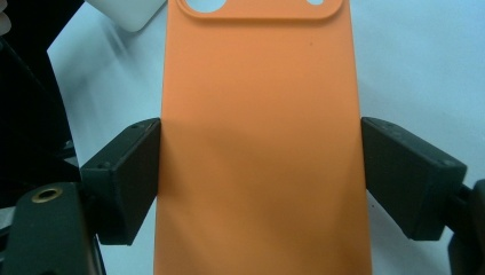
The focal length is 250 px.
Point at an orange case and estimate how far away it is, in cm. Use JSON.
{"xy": [261, 209], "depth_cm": 8.7}
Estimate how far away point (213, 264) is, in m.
0.084
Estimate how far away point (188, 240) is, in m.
0.085
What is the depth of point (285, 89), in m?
0.093
